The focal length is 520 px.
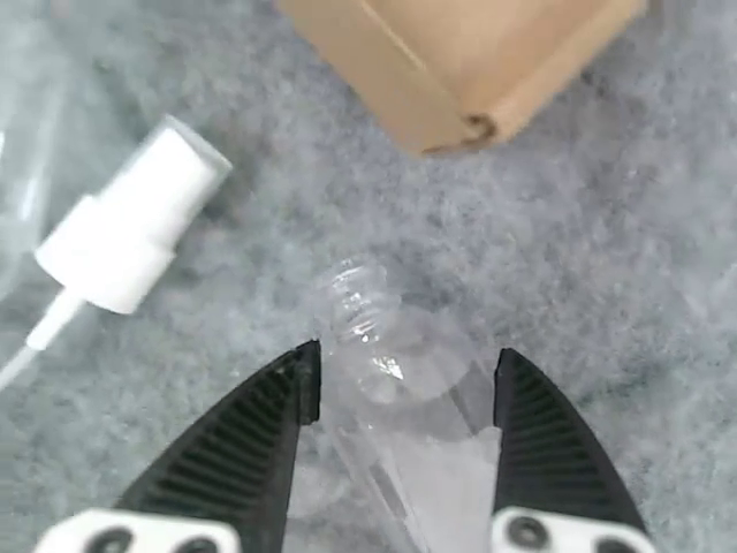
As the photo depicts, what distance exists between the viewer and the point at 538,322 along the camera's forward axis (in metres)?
0.16

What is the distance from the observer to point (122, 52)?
0.13 m

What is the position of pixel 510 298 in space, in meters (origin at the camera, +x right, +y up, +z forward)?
(0.040, -0.007, 0.159)

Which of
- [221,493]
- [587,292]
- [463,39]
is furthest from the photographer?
[587,292]

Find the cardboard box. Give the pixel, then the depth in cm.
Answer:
(462,57), 14.2 cm

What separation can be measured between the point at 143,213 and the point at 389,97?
2.43 inches

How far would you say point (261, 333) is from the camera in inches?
5.83

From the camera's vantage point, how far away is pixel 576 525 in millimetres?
76

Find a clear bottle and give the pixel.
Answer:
(386, 379)

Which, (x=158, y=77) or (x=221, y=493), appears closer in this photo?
(x=221, y=493)

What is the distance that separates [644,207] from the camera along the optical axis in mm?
161

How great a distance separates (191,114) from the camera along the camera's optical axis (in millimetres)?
136

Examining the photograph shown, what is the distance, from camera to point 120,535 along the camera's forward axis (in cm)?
7.0

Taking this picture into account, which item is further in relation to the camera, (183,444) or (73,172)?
(73,172)

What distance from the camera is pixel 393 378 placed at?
14.7 cm

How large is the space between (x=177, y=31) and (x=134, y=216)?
5.0 cm

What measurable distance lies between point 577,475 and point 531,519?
16 mm

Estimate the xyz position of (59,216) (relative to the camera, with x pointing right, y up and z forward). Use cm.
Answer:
(-8.2, 1.6, 13.3)

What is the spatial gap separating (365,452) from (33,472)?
0.305ft
